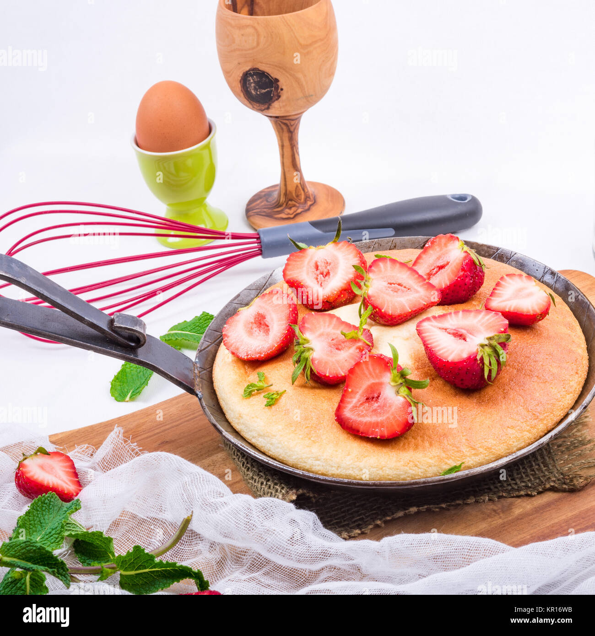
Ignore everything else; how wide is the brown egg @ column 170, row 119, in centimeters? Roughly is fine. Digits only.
5
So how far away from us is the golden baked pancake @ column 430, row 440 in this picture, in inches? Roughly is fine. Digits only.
19
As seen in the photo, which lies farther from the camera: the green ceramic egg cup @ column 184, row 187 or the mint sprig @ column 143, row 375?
green ceramic egg cup
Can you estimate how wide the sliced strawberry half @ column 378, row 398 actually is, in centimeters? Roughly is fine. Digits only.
4
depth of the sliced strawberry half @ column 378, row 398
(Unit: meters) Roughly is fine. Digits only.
0.47
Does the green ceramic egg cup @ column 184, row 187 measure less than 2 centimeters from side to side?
No.
